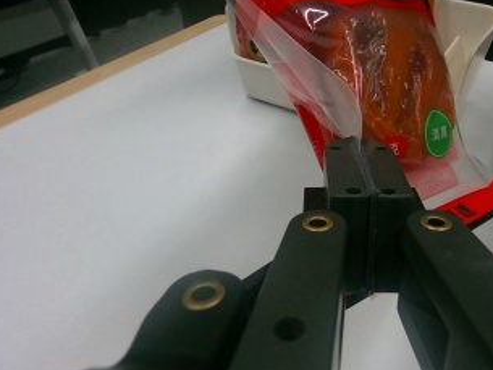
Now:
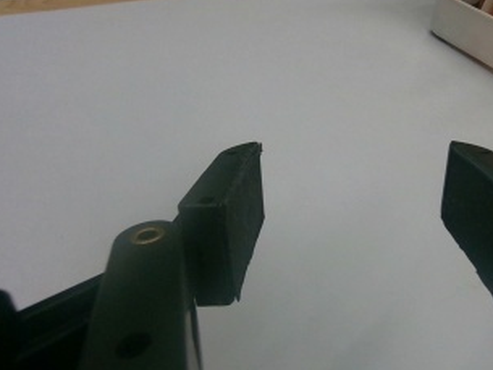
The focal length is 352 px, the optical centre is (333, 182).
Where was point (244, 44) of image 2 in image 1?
[2, 215]
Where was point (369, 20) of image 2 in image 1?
[175, 107]
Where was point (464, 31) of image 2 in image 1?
[276, 89]
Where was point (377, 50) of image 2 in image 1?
[184, 149]
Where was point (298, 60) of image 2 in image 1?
[78, 209]
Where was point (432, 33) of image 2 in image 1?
[250, 97]
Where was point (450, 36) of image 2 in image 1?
[267, 96]
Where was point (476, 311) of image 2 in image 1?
out of view
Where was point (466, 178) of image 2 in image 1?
on the gripper
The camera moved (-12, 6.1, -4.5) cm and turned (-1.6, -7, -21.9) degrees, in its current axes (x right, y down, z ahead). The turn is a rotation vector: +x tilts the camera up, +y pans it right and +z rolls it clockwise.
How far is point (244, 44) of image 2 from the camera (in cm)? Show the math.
Match in image 1: (2, 215)
Lens distortion: small
With the camera's turn undone = (2, 215) rotated by (1.6, 7, 21.9) degrees = (85, 96)
Disparity in x = 85 - 244 = -159 px
Pixels from centre = 85 - 333 = -248 px
Depth = (focal length * move right - pixels from centre * move ahead) / disparity = (352 * (-12) - (-248) * (-4.5)) / (-159) = (-4224 - 1116) / (-159) = -5340 / (-159) = 33.6 cm
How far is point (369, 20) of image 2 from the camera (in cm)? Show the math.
Match in image 1: (175, 107)
Lens distortion: small
With the camera's turn undone = (175, 107) rotated by (1.6, 7, 21.9) degrees = (261, 56)
Disparity in x = 261 - 369 = -108 px
Pixels from centre = 261 - 333 = -72 px
Depth = (focal length * move right - pixels from centre * move ahead) / disparity = (352 * (-12) - (-72) * (-4.5)) / (-108) = (-4224 - 324) / (-108) = -4548 / (-108) = 42.1 cm
